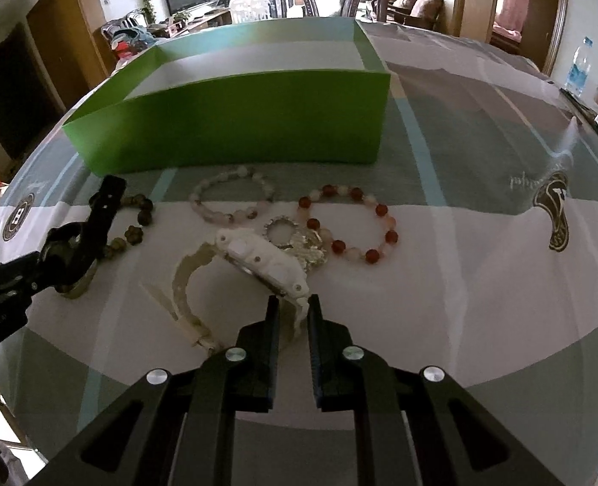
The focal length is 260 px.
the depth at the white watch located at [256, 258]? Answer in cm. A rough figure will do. About 11 cm
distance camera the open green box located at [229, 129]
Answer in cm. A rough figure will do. About 16 cm
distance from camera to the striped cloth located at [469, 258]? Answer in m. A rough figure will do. About 0.14 m
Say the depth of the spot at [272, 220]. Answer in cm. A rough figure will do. About 16 cm
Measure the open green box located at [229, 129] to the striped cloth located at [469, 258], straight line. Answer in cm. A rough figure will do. About 18 cm
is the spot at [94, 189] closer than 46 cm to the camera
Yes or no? Yes
